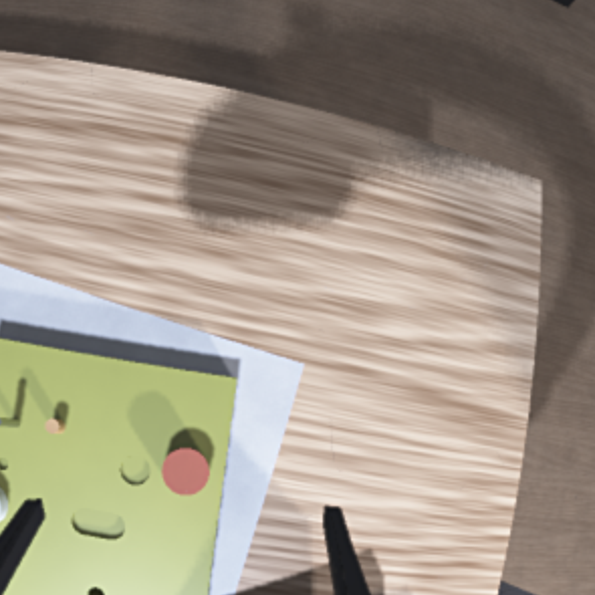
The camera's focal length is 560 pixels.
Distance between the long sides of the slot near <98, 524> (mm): 18
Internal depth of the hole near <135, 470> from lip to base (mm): 3
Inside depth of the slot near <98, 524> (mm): 4
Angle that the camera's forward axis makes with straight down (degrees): 17
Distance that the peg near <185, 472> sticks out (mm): 19
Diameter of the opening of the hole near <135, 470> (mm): 19
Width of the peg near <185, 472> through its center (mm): 28
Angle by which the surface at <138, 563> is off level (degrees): 0
